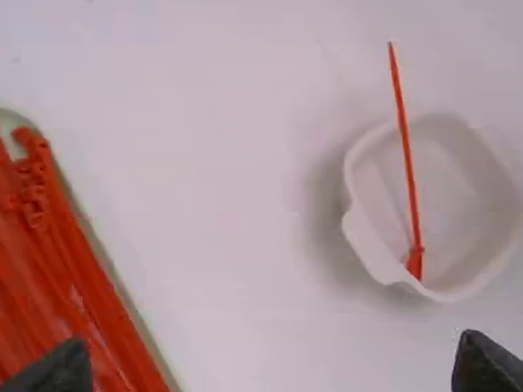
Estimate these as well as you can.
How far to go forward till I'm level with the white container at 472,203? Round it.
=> 35 cm.
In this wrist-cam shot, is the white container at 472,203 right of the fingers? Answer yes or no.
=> Yes.
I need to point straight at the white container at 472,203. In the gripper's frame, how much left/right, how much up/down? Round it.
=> Right: 19 cm; down: 16 cm.
